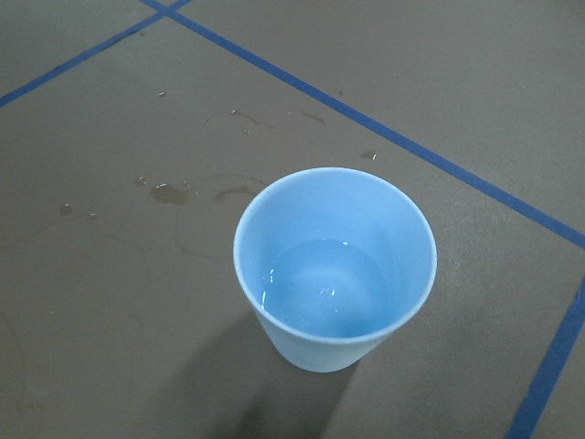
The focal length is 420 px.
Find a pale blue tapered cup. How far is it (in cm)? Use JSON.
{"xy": [335, 265], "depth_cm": 22.6}
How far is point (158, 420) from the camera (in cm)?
20.3
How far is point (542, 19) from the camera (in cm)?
39.0
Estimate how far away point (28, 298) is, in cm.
23.6
